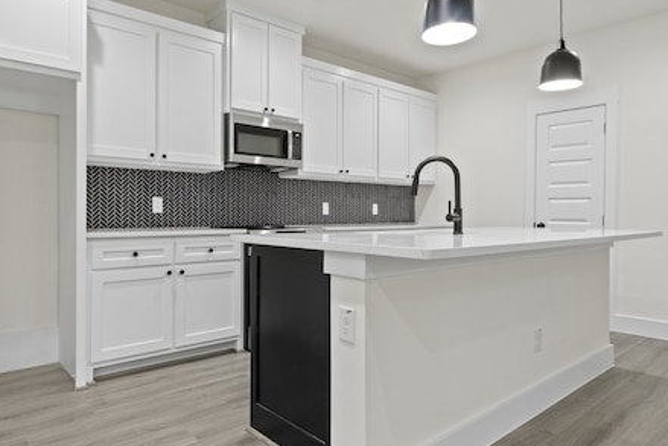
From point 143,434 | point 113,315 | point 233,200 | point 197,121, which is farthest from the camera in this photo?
point 233,200

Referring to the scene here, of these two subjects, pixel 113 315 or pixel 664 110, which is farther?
pixel 664 110

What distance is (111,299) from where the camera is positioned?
291 centimetres

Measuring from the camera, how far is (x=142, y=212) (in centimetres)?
355

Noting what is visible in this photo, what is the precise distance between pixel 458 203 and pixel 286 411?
50.5 inches

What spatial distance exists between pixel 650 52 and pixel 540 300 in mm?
2916

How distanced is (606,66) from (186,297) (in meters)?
4.14

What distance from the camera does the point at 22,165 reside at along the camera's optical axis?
307 cm

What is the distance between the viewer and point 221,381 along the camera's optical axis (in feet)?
9.56

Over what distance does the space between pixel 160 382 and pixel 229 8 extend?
2.79 meters

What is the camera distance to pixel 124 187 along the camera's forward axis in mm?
3458

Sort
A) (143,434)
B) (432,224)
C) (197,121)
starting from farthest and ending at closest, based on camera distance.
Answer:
(432,224), (197,121), (143,434)

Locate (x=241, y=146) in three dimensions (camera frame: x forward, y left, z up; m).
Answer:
(3.70, 0.74, 0.60)

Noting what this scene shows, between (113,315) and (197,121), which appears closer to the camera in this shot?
(113,315)

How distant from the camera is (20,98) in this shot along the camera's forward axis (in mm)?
3030

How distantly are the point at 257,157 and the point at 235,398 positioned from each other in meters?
1.92

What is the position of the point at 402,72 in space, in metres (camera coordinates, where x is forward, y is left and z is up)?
(5.77, -0.82, 1.83)

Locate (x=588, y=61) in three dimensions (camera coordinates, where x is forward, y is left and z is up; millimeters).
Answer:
(4472, -2350, 1497)

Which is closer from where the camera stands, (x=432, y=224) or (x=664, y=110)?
(x=664, y=110)

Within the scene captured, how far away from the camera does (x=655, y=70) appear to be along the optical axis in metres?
4.09

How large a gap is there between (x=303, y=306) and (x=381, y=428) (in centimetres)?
54

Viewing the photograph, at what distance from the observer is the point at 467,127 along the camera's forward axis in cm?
548

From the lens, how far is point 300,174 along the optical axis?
4.36 m
